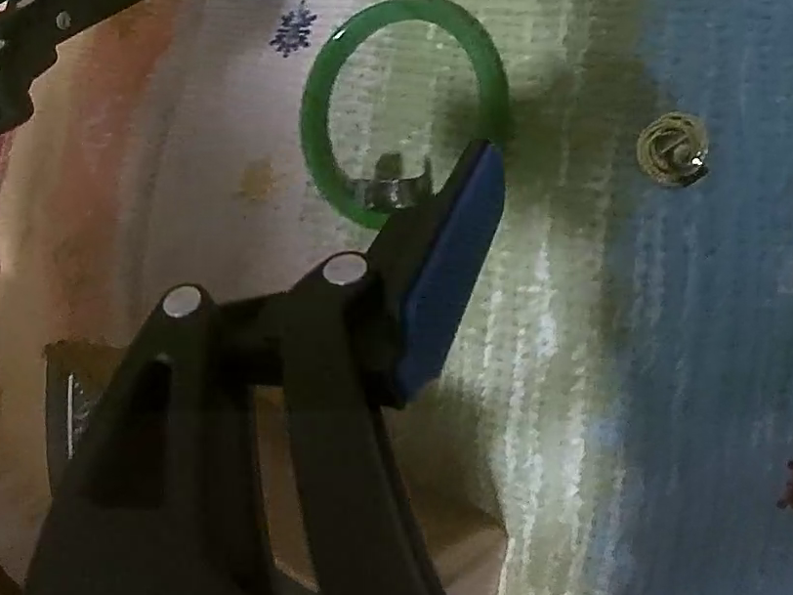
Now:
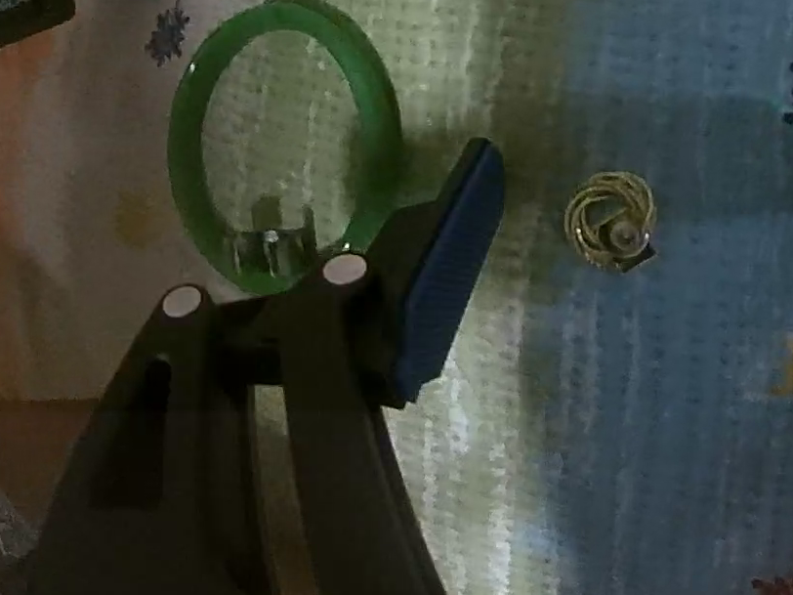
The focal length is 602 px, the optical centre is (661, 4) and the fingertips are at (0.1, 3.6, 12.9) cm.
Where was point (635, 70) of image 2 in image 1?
[692, 36]
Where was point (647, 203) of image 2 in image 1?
[701, 136]
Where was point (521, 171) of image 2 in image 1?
[604, 114]
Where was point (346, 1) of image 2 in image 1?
out of view
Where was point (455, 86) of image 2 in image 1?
[553, 55]
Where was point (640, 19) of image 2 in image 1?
out of view
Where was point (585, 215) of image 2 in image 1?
[654, 145]
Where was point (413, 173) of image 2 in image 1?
[517, 125]
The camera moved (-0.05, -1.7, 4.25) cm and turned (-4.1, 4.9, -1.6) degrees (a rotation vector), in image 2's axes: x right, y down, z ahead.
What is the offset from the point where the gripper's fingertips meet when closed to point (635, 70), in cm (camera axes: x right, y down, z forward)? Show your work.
In image 1: (692, 36)
Lens distortion: small
Without the rotation = (692, 36) rotated by (4.1, -4.9, 1.6) degrees = (640, -7)
Shift in y = -7 − 70 = -77 px
Pixels from centre = -7 − 4 = -11 px
Depth = (focal length × move down − pixels from centre × move ahead) ÷ shift = (602 × (-1.7) − (-11) × 4.25) ÷ (-77) = (-1023.4 − (-46.75)) ÷ (-77) = -976.65 ÷ (-77) = 12.7 cm
Right of the camera = (x − centre x) × depth ÷ focal length = (635 − 661) × 12.7 ÷ 602 = -0.5 cm
Down from the camera = (y − centre y) × depth ÷ focal length = (70 − 4) × 12.7 ÷ 602 = 1.4 cm
From the fingertips = (right, down, depth) − fingertips = (-0.5, 1.4, 12.7) − (0.1, 3.6, 12.9) = (-0.6, -2.2, -0.2) cm
If I closed now, would that point be between the fingertips? no
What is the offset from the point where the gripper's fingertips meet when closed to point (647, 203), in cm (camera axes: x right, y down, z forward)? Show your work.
In image 1: (701, 136)
Lens distortion: small
Without the rotation = (701, 136) rotated by (4.1, -4.9, 1.6) degrees = (646, 92)
Shift in y = 92 − 203 = -111 px
Pixels from centre = 92 − 4 = 88 px
Depth = (focal length × move down − pixels from centre × move ahead) ÷ shift = (602 × (-1.7) − 88 × 4.25) ÷ (-111) = (-1023.4 − 374) ÷ (-111) = -1397.4 ÷ (-111) = 12.6 cm
Right of the camera ≈ -0.3 cm
Down from the camera ≈ 4.3 cm
From the fingertips = (right, down, depth) − fingertips = (-0.3, 4.3, 12.6) − (0.1, 3.6, 12.9) = (-0.4, 0.7, -0.3) cm
If I closed now, would that point be between the fingertips? yes
